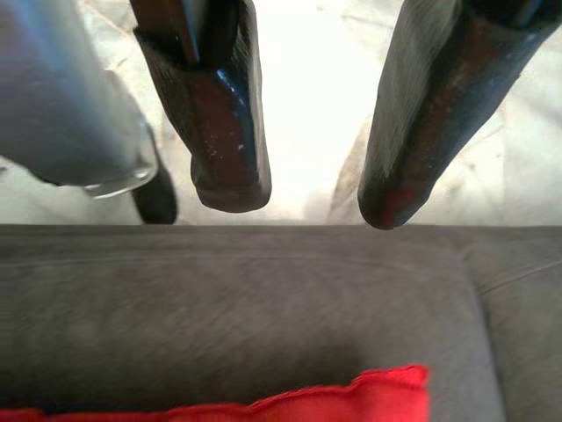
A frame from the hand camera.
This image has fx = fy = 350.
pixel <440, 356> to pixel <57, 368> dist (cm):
26.3
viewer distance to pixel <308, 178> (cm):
69.1
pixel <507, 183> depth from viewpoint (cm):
83.3
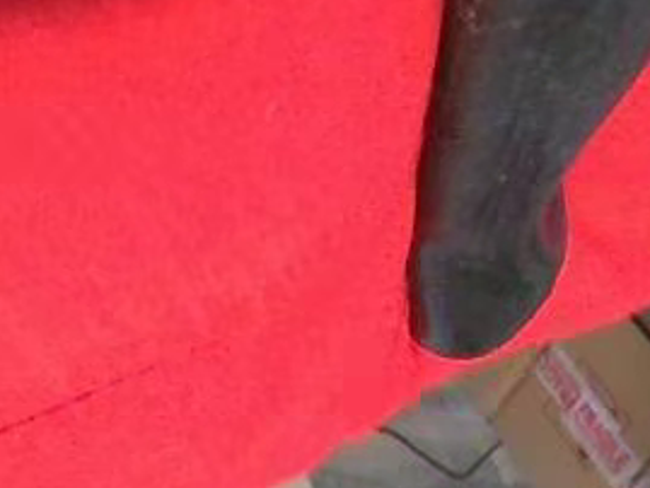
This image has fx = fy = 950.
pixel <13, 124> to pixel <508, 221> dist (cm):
3.7
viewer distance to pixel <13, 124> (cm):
5.4
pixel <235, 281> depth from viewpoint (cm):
6.8
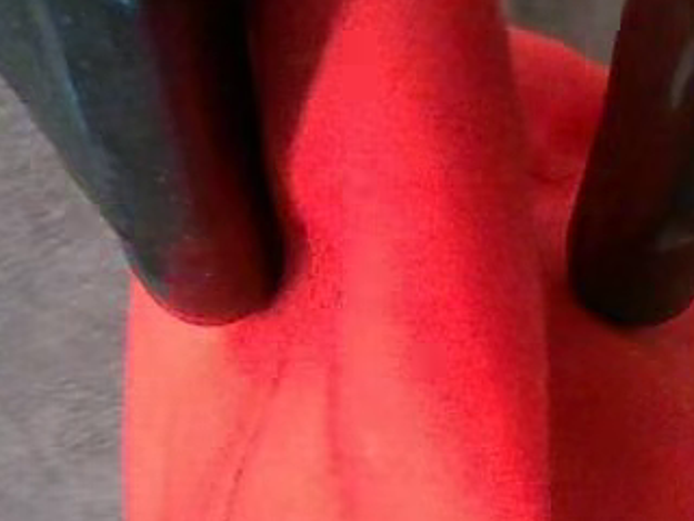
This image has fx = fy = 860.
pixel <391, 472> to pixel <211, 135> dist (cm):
2.8
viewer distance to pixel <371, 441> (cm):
6.6
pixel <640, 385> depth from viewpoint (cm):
8.4
